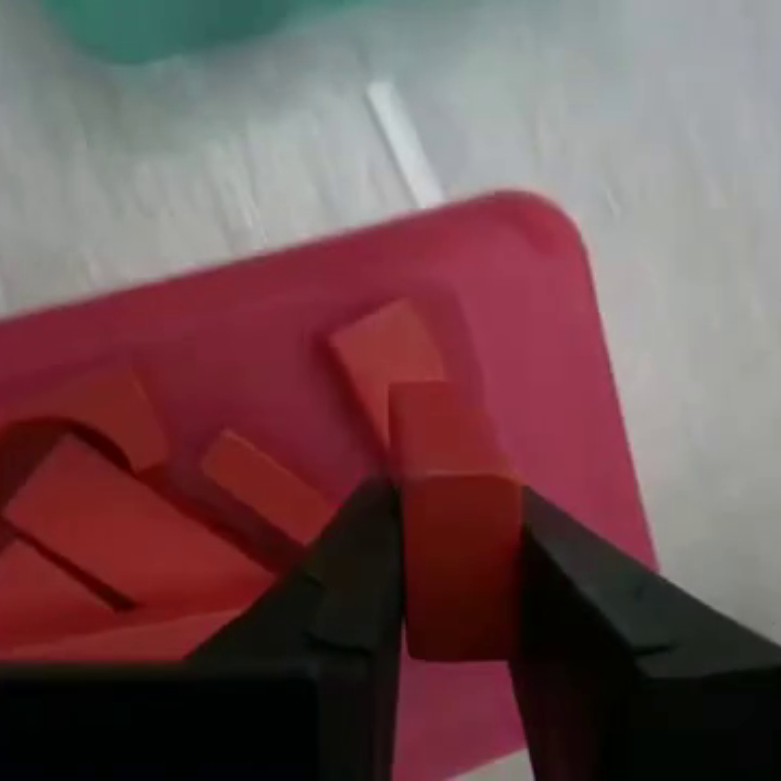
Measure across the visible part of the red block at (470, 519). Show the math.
Actual span: about 1.4 cm
Edges: (405, 525), (522, 516)
Span in the image = sqrt((522 - 405)^2 + (525 - 516)^2) = 117 px
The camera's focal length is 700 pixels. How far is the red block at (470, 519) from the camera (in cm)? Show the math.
Distance from the camera = focal length * actual span / span in the image = 700 * 1.4 / 117 = 8.4 cm
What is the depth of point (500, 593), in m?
0.086
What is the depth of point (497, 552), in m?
0.085
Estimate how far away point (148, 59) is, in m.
0.208
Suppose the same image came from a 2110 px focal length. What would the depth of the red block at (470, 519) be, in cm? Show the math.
Distance from the camera = focal length * actual span / span in the image = 2110 * 1.4 / 117 = 25.2 cm
